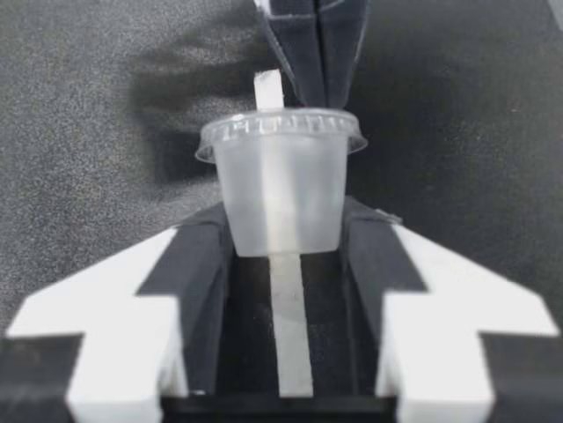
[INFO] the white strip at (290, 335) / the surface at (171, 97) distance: 9 cm.
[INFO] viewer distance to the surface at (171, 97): 18 cm.
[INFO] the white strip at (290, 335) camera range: 15 cm.
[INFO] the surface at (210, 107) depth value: 18 cm.
